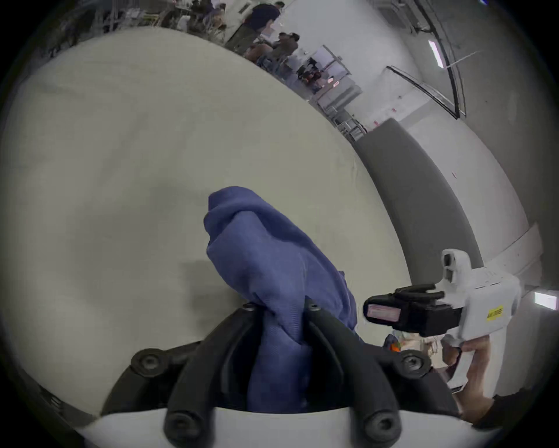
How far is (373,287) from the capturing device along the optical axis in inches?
14.68

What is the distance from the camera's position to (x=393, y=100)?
5.208 metres

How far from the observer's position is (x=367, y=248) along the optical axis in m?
0.450

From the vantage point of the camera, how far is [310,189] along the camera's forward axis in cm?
35.8

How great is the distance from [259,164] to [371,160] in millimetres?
1300

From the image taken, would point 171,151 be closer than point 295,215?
Yes

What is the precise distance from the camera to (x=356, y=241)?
407 millimetres

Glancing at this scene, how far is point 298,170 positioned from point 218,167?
20.7cm

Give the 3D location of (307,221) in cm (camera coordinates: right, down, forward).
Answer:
(4.9, -0.6, 29.2)

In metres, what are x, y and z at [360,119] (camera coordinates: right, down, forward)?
(3.953, -5.171, 6.505)

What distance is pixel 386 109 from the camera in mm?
5555

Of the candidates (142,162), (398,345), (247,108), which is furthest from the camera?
(398,345)

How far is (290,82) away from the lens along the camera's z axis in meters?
4.398

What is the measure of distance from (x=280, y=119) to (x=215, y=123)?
287 millimetres

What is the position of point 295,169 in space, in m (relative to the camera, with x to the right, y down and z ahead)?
(0.036, -0.124, 0.357)

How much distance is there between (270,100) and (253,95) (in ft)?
0.306

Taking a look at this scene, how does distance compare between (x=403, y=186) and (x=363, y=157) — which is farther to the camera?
(x=363, y=157)

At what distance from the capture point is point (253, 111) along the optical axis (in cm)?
36.8

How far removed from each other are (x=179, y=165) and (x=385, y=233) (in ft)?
2.718

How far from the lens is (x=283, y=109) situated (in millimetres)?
540

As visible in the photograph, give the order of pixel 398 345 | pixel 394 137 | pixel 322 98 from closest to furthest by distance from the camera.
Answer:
pixel 398 345
pixel 394 137
pixel 322 98

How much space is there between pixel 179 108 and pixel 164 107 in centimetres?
2.9

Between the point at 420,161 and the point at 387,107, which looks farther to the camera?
the point at 387,107
